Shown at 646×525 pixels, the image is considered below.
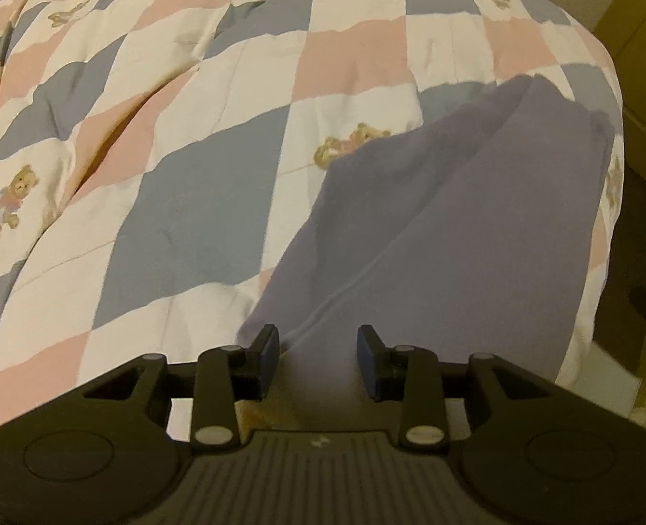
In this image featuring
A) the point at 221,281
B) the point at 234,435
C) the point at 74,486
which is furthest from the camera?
the point at 221,281

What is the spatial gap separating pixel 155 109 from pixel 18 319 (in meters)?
0.211

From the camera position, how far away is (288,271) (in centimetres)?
21.6

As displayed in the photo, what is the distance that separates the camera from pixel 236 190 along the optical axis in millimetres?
245

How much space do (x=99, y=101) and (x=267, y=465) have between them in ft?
1.160

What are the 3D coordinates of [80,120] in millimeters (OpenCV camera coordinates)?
(-230, -132, 269)

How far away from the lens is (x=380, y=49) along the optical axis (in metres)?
0.307

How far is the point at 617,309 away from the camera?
915 mm

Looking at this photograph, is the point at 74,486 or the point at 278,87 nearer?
the point at 74,486

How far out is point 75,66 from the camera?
29.3 cm

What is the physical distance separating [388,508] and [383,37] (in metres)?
0.381

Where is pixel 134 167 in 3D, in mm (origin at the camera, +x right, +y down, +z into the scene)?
(-150, -75, 256)

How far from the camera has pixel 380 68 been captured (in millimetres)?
296

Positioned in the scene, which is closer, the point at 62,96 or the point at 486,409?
the point at 486,409

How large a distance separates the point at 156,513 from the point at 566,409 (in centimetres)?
8.1

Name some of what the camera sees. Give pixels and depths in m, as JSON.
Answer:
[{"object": "quilt", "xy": [212, 169], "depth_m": 0.253}]

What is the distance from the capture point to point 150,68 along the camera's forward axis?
292 mm

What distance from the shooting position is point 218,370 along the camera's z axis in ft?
0.296
